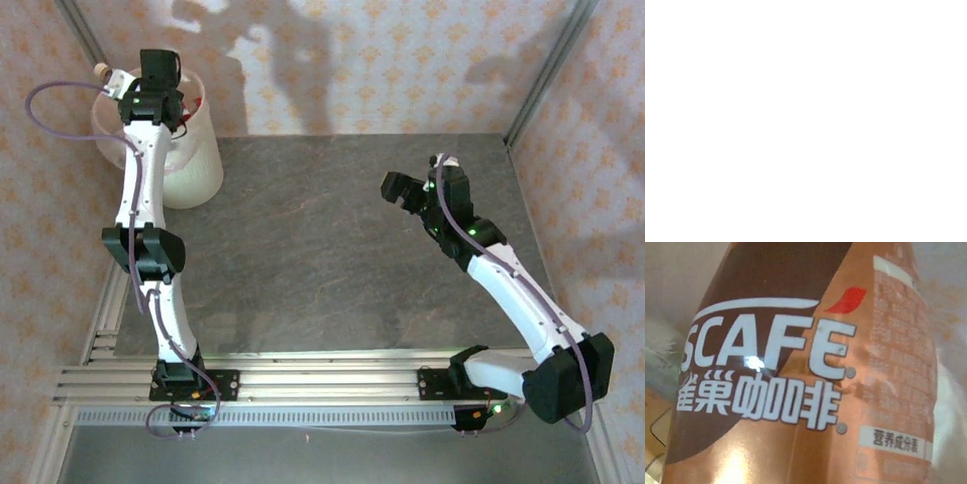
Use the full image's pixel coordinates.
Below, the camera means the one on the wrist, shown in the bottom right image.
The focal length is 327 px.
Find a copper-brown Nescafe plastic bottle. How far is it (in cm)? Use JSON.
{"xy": [796, 416], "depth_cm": 5.6}
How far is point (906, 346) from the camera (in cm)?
6.4
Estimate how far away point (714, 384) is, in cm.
6.1
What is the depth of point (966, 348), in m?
0.268
